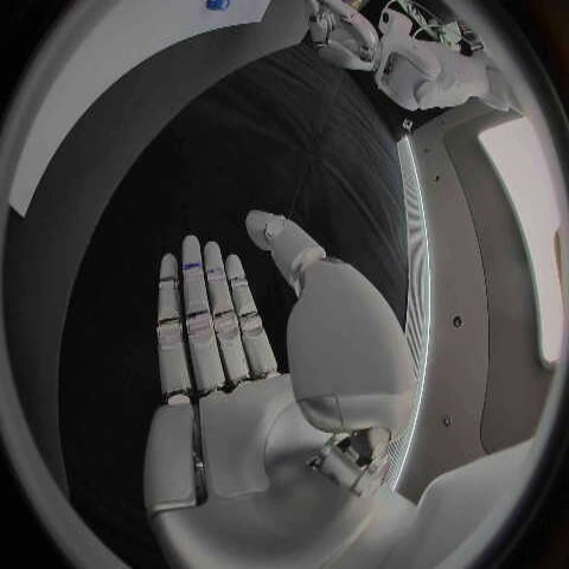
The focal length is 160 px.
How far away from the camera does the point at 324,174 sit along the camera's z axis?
84.0 centimetres

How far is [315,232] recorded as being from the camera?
2.479ft

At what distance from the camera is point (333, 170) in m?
0.894

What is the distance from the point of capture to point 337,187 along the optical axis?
0.893 meters

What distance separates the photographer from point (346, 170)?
0.980 meters
